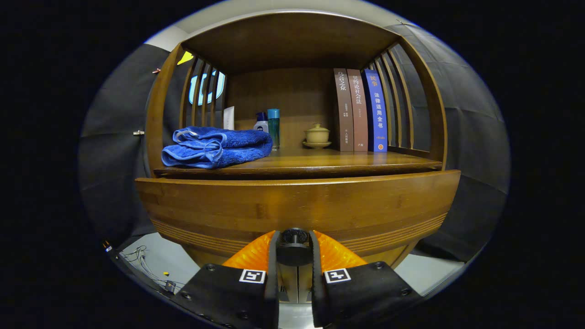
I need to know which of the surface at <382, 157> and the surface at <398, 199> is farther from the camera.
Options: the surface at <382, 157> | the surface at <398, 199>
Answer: the surface at <382, 157>
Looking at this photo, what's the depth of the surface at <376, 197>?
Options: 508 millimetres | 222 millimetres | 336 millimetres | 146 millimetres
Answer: 146 millimetres
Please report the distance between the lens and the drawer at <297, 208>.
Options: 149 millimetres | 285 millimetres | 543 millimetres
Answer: 149 millimetres
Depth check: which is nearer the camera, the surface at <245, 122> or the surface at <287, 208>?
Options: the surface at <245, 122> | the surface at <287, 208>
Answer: the surface at <287, 208>
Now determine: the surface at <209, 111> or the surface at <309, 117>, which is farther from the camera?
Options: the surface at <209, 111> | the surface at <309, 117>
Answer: the surface at <309, 117>
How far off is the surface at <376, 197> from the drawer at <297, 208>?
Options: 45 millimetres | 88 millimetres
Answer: 88 millimetres
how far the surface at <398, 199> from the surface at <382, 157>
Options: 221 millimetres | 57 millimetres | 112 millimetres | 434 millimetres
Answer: 112 millimetres
